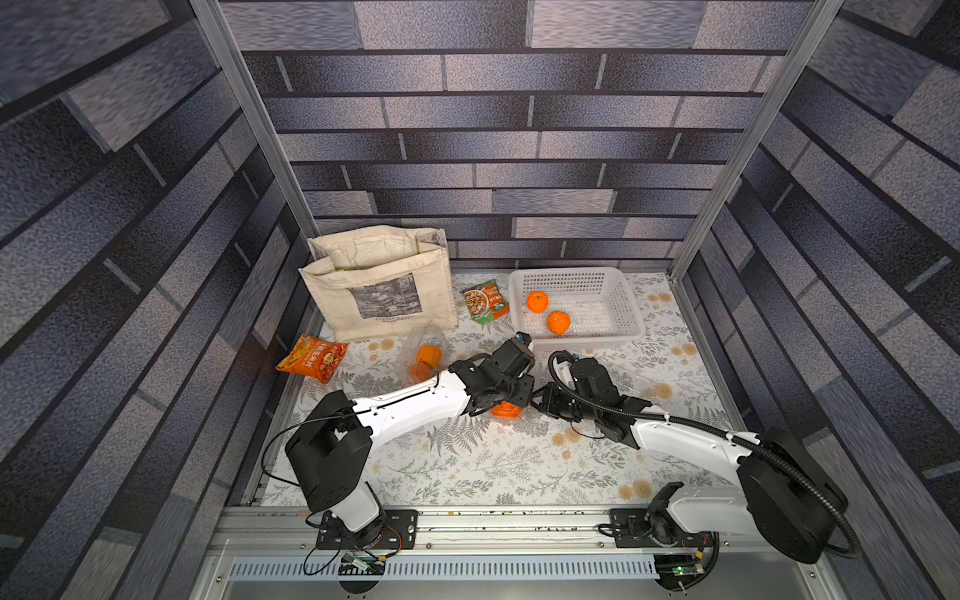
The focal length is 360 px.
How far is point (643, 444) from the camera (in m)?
0.61
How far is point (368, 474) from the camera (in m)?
0.83
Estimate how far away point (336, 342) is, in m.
1.05
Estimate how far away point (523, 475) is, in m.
0.83
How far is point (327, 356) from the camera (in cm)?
99.0
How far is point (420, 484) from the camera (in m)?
0.82
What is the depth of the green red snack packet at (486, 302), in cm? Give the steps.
Edges: (478, 285), (495, 320)
Actual size ≈ 12.6 cm
Apparent size = √((495 - 478)² + (320 - 285)²) = 39 px
Distance from the camera = focal length × actual size / apparent size = 360 × 12.6 / 39 = 116.3 cm
